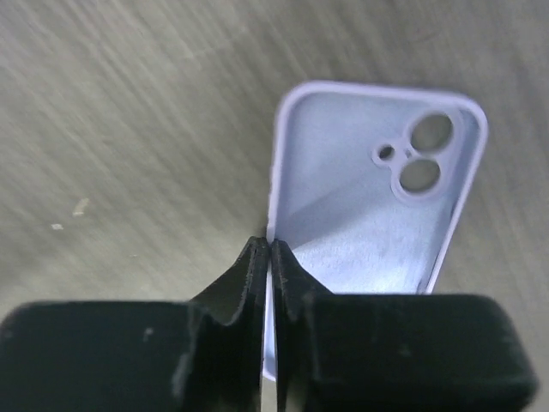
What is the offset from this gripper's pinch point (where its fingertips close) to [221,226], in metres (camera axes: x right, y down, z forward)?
(-0.021, -0.010, 0.006)

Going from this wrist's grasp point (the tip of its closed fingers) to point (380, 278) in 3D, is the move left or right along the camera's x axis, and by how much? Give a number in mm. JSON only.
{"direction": "right", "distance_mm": 54}

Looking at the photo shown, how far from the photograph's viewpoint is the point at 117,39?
0.407ft

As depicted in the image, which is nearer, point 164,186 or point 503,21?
point 503,21

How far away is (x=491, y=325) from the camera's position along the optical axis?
3.3 cm

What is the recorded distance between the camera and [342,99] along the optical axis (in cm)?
12.9

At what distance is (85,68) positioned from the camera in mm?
129

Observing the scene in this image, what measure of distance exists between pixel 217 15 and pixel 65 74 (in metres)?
0.06

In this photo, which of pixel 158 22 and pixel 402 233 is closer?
pixel 158 22

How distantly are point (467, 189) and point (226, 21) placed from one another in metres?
0.12

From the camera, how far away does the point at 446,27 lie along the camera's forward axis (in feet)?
0.38

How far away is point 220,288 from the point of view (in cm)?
8.9

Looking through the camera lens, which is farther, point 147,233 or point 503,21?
point 147,233

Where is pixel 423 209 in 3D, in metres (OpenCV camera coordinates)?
(0.065, 0.000, 0.147)

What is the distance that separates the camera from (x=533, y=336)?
17.5 centimetres

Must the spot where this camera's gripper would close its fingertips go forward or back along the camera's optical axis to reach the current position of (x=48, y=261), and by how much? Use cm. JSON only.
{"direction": "forward", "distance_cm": 2.0}

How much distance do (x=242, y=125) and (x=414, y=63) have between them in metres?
0.07

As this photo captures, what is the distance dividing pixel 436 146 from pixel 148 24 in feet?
0.39

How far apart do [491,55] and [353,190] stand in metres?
0.07

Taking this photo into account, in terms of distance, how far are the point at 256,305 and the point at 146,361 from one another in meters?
0.05

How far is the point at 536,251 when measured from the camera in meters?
0.15

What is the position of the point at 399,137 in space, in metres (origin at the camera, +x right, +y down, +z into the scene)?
(0.049, -0.028, 0.134)

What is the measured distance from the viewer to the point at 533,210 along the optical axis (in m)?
0.14

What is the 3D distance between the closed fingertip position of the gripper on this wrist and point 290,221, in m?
0.02

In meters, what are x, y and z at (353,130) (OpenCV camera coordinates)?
(0.031, -0.031, 0.134)
